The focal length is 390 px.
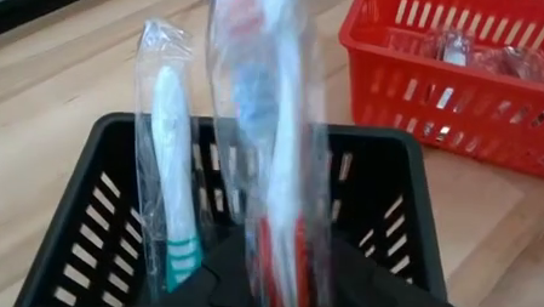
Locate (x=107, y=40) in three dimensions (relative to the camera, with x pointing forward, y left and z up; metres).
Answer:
(0.253, 0.109, 0.074)

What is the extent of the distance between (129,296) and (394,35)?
0.683 ft

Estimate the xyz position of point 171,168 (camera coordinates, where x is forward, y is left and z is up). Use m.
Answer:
(0.120, 0.031, -0.005)

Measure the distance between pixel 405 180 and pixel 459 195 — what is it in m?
0.071

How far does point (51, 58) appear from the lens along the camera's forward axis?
0.241m

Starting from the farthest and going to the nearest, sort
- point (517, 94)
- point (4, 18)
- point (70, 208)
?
point (4, 18), point (517, 94), point (70, 208)

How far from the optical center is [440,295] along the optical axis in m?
0.103

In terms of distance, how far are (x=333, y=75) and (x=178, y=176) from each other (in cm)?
13.9

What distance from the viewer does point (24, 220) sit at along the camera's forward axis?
0.562 feet

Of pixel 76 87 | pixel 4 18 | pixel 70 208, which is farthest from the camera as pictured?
pixel 4 18

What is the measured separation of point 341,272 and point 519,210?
0.480ft

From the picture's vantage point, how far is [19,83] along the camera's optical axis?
22.7 centimetres

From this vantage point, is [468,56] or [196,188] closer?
[196,188]

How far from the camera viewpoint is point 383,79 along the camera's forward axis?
170mm

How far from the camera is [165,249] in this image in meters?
0.119

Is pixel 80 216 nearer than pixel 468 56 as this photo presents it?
Yes

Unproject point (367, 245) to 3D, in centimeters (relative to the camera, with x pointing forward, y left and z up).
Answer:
(15.3, -3.6, -3.6)

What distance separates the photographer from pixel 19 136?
0.202 meters

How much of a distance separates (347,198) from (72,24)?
0.226 metres

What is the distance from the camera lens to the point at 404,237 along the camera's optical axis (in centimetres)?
12.9

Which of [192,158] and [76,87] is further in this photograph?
[76,87]

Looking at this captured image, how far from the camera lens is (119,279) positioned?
14.9 centimetres

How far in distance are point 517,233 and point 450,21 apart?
0.130 meters
